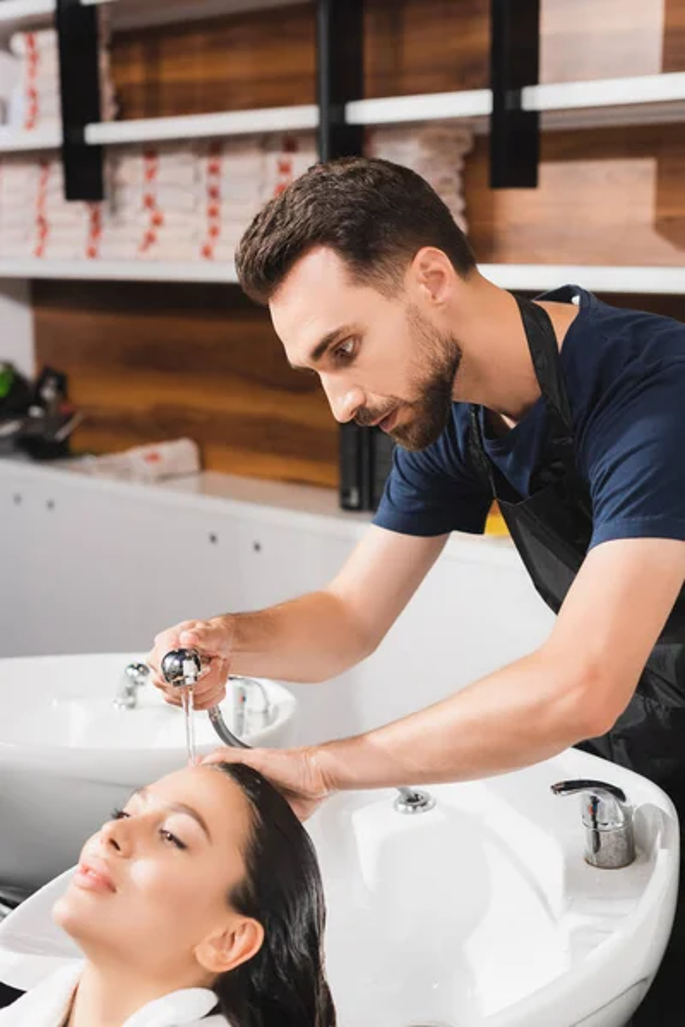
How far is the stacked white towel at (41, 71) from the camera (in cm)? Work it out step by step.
Opposite edges: (0, 75), (111, 76)
True size ~ 26.6 cm
Apparent size = sqrt((111 - 0)**2 + (76 - 75)**2) = 111 px
Focal length ~ 1350 px
Depth = focal length * true size / apparent size = 1350 * 26.6 / 111 = 323.5 cm
